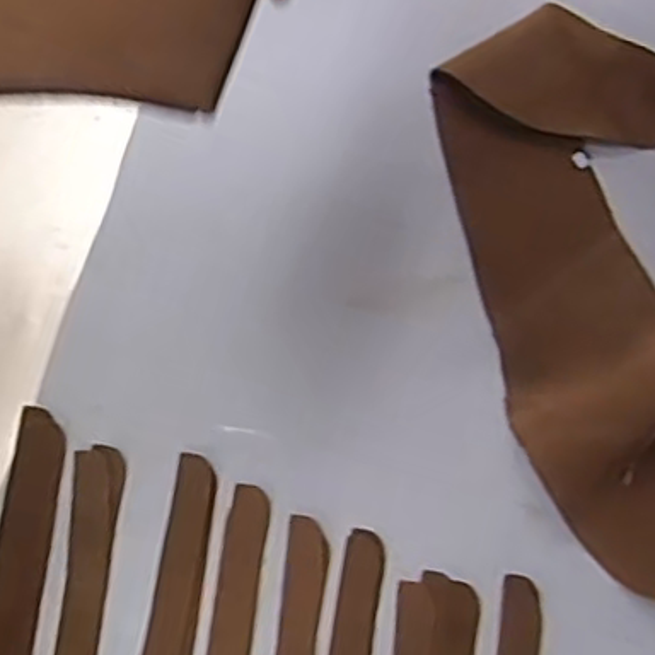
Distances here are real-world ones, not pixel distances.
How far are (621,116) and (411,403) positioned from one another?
18.0 cm

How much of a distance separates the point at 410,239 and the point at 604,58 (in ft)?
0.45

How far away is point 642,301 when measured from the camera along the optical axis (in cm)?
45.8

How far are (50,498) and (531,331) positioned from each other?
0.24m

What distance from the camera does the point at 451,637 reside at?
0.43 m

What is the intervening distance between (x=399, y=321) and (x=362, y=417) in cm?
5.0

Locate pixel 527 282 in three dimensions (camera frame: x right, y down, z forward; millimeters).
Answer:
(98, -22, 470)

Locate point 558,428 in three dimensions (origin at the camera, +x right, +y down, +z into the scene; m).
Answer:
(0.103, 0.045, 0.425)

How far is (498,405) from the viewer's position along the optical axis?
1.517 feet

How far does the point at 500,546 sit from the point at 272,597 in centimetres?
10.8

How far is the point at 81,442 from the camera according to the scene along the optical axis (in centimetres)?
45.9

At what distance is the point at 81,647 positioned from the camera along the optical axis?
442 millimetres

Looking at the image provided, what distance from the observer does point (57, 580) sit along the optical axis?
448 millimetres

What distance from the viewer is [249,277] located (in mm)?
480

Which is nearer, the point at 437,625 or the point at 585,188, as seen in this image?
the point at 437,625

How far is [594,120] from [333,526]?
23.8cm

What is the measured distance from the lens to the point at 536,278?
47.0cm

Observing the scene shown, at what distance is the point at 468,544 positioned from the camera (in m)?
0.45

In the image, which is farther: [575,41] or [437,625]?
[575,41]

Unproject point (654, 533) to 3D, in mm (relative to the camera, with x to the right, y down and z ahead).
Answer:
(141, 89, 413)
